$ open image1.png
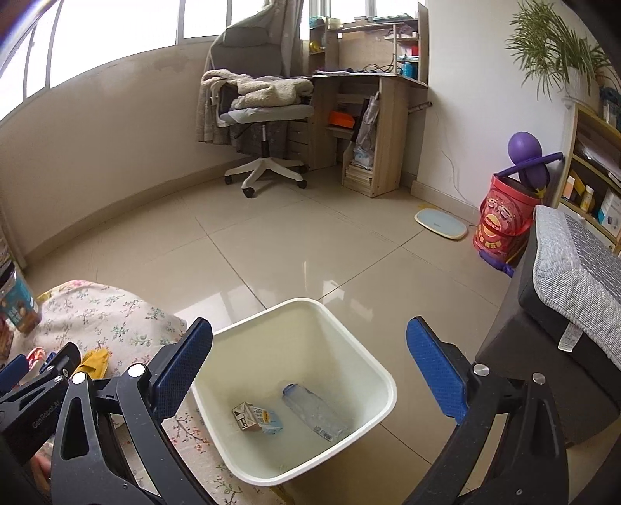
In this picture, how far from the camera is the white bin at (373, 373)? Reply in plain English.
It's about 27.6 cm away.
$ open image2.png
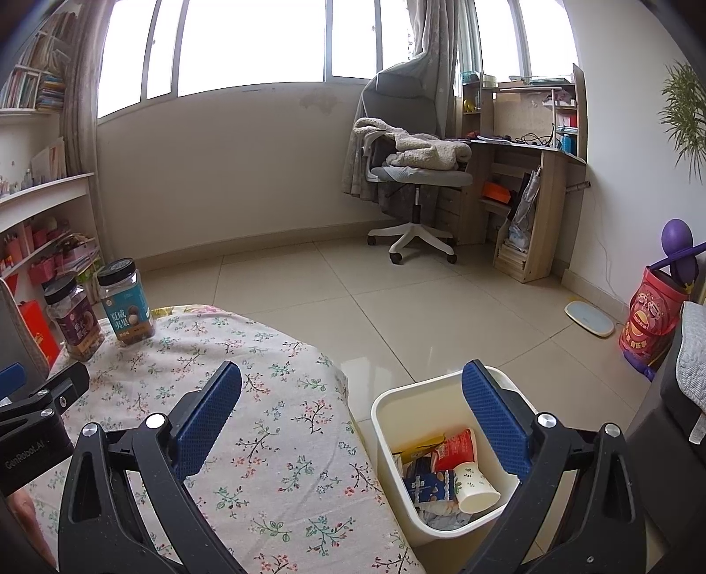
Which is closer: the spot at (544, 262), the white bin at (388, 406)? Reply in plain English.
Going with the white bin at (388, 406).
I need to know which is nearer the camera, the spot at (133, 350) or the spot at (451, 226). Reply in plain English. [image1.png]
The spot at (133, 350), by the look of it.
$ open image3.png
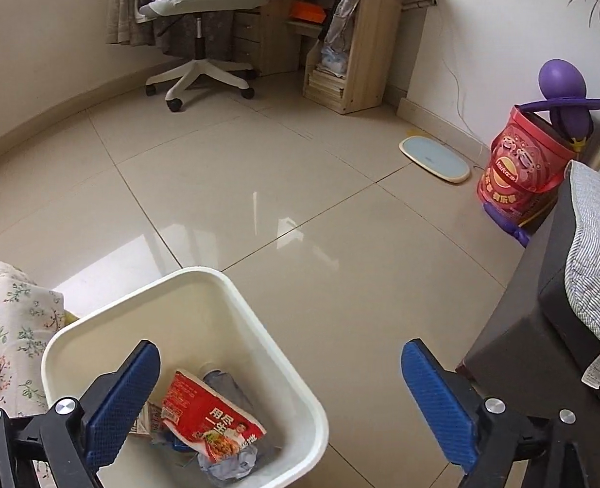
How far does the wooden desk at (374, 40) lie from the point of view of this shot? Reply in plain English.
98.5 cm or so.
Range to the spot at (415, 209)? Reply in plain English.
The depth is 81.2 cm.
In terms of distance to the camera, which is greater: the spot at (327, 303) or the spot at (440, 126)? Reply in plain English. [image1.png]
The spot at (440, 126) is more distant.
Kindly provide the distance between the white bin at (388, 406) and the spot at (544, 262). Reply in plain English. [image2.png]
About 136.9 cm.
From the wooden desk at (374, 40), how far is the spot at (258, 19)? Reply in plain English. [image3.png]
Around 62.7 cm.
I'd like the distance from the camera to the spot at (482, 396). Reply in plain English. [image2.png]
Its depth is about 8.9 cm.
